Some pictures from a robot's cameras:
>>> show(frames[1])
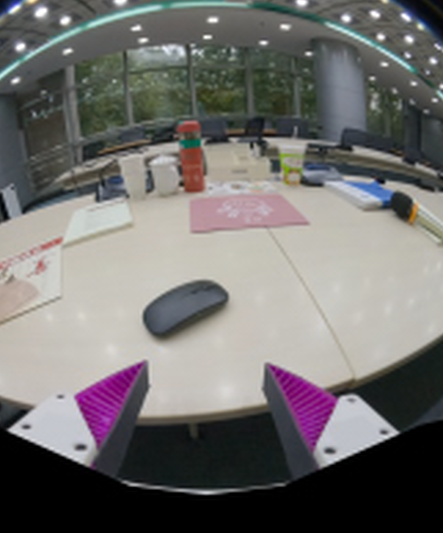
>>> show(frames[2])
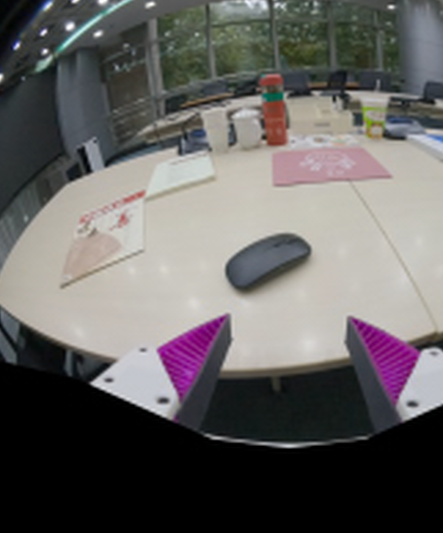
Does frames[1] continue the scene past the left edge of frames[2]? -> no
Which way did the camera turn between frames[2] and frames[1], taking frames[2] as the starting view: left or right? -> right
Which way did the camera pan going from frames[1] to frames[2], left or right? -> left
